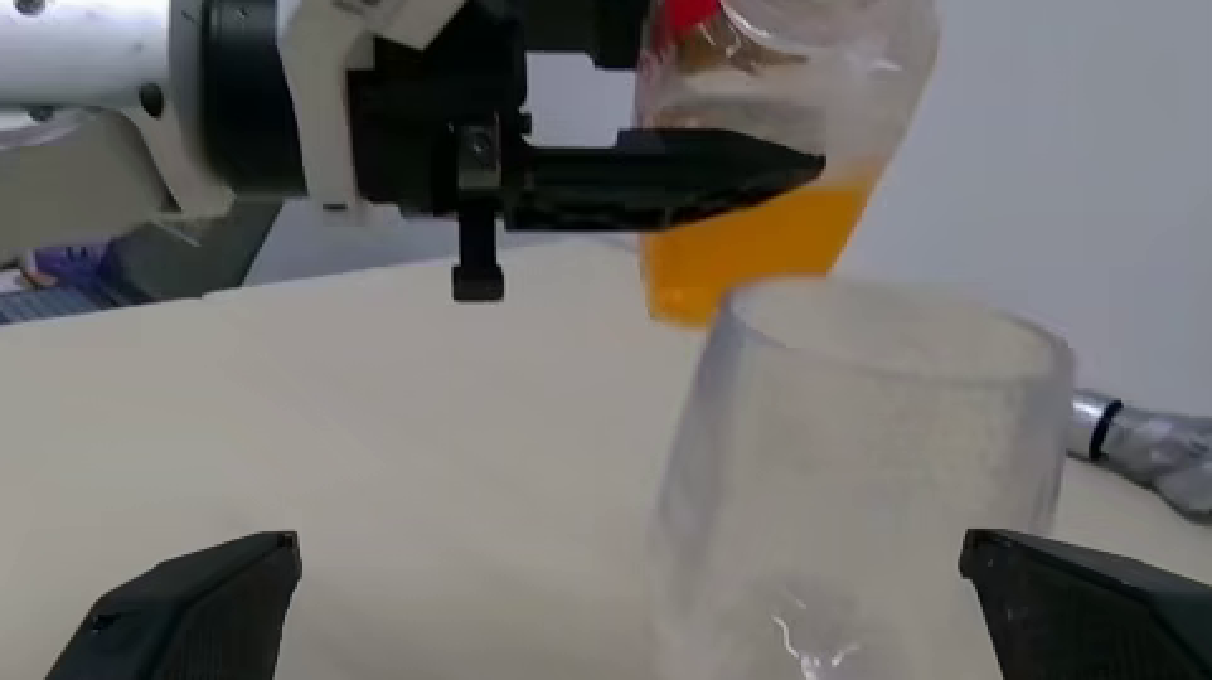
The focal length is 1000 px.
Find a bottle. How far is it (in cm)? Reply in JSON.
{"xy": [792, 13], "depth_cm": 18.8}
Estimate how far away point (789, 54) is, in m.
0.194
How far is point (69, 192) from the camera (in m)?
0.215
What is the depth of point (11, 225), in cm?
21.8
